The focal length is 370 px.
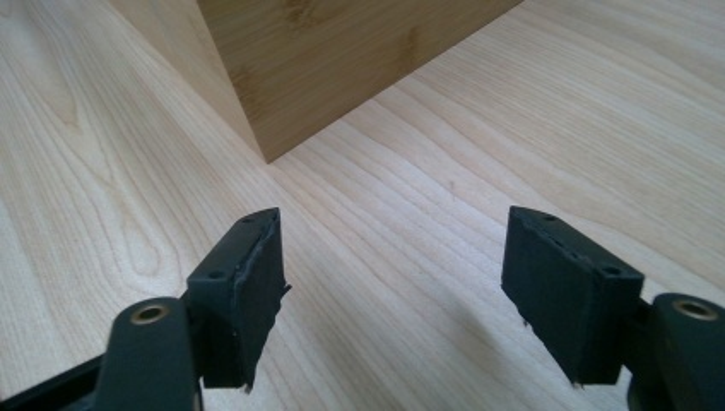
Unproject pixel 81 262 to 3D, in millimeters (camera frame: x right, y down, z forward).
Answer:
(-105, 22, 139)

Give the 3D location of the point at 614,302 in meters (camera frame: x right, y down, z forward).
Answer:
(0.044, 0.017, 0.065)

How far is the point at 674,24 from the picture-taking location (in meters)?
0.192

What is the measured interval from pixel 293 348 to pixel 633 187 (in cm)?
13.7

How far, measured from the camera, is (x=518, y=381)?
10.7 cm

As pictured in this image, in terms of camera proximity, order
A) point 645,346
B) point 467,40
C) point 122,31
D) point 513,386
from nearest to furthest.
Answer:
1. point 645,346
2. point 513,386
3. point 467,40
4. point 122,31

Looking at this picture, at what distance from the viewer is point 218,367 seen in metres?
0.067

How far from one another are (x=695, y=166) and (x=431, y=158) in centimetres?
10.1

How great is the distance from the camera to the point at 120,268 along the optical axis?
0.136 m

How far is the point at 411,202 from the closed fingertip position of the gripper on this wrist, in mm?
33

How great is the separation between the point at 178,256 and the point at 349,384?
0.078 m

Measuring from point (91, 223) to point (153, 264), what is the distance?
0.121ft

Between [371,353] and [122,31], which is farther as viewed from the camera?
[122,31]

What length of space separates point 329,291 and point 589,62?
16.7 centimetres

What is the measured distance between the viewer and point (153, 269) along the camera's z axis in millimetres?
135

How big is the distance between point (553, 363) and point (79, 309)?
0.156 metres

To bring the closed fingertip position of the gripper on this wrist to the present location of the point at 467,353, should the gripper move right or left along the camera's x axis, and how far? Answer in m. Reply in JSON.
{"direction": "right", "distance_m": 0.023}

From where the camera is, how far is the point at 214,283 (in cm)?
6.3

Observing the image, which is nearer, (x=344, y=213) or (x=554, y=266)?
(x=554, y=266)

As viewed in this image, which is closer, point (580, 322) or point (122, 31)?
point (580, 322)

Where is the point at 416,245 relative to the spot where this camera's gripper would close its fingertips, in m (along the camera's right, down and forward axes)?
(0.011, 0.008, 0.021)

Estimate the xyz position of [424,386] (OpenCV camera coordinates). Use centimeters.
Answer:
(1.8, 5.3, 10.8)

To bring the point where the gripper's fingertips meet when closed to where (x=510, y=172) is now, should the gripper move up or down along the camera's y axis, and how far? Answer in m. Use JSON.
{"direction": "up", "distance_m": 0.020}

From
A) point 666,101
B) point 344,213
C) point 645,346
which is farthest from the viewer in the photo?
point 666,101

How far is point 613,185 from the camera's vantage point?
0.141m

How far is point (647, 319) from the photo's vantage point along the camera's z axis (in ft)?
0.208

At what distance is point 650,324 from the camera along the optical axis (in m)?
0.062
